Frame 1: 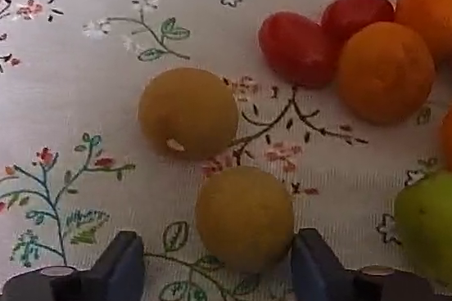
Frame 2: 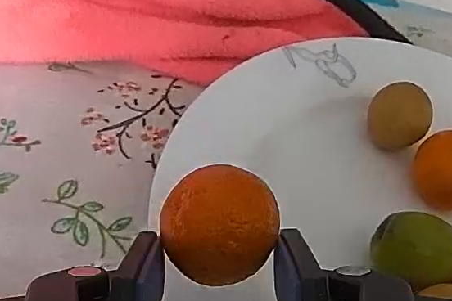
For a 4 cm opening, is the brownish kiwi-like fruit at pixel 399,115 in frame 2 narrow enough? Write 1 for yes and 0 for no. 1
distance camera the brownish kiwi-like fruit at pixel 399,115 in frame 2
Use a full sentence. From where the picture was taken, the brownish kiwi-like fruit at pixel 399,115 in frame 2 is about 23.9 cm away.
